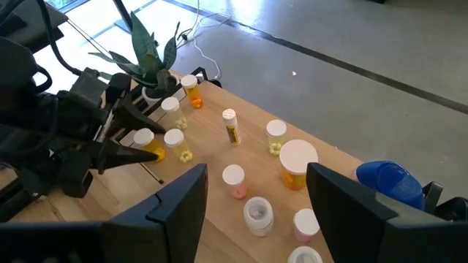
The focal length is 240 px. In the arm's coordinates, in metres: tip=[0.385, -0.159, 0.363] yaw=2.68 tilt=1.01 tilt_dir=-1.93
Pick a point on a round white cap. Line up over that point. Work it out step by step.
Round white cap: pixel (297, 153)
Going straight down, the gripper lands at: (276, 257)
Gap right in the image ≈ 0.038 m
Gap up in the image ≈ 0.101 m
Image right, in the arm's axes = (cos(yaw), sin(yaw)) = (cos(2.68), sin(2.68)) = (-0.895, 0.445)
Image up, in the arm's axes = (-sin(yaw), cos(yaw)) = (-0.445, -0.895)
Move = gap right × image right + gap up × image up = 0.038 × (-0.895, 0.445) + 0.101 × (-0.445, -0.895) = (-0.079, -0.073) m
Target = tip + move = (0.385, -0.159) + (-0.079, -0.073) = (0.306, -0.232) m
Length of the move = √((-0.079)² + (-0.073)²) = 0.108 m
Lined up already (within 0.02 m)? 0.108 ≥ 0.02, so no
